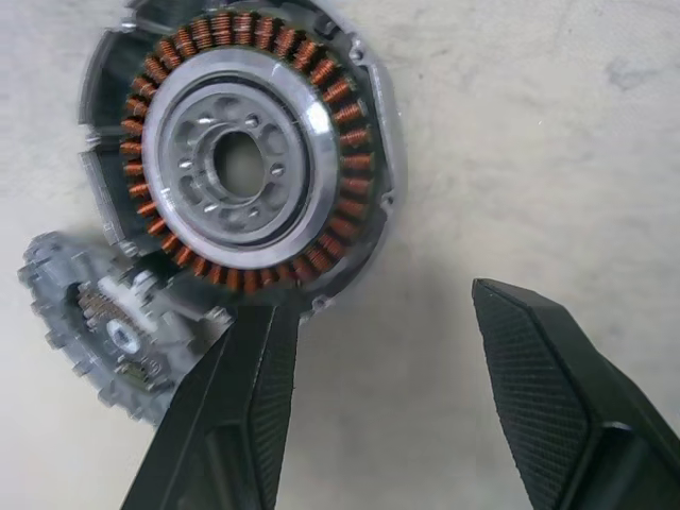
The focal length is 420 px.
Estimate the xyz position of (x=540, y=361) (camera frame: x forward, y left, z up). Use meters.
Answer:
(0.072, -0.034, -0.018)

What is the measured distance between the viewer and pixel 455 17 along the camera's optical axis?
0.094 m

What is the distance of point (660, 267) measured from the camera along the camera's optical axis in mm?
95

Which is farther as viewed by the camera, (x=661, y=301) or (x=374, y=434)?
(x=374, y=434)

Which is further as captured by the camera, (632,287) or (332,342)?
(332,342)

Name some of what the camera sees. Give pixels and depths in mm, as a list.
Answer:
- lid [101, 324]: 151 mm
- motor housing [239, 159]: 116 mm

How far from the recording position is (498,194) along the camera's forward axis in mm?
102

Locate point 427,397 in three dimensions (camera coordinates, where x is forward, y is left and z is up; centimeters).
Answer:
(12.2, -2.6, -4.1)

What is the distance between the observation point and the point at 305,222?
0.109 m

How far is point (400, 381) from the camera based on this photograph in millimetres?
124

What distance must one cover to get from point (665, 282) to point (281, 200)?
94mm

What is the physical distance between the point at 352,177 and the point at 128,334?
0.099 m

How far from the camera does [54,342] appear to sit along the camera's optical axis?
0.160 m

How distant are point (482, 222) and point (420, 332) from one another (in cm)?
3.5

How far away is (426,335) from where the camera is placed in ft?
0.383

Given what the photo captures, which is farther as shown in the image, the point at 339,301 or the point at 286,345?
the point at 339,301

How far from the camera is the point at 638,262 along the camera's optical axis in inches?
3.77

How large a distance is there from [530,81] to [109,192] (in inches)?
4.50
